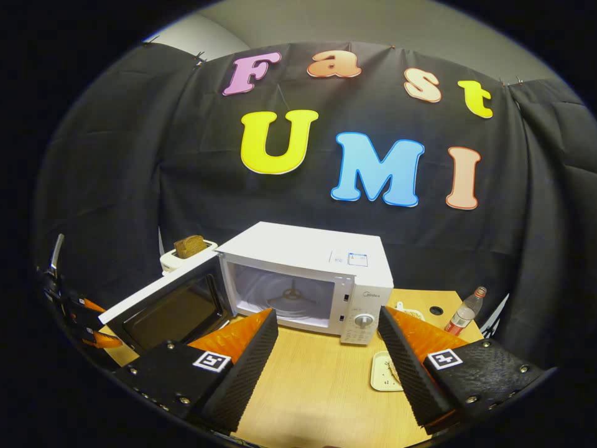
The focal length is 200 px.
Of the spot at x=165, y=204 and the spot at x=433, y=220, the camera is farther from the spot at x=165, y=204.
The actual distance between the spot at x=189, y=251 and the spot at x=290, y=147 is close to 546mm.
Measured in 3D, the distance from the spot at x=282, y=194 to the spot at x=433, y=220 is 616mm.
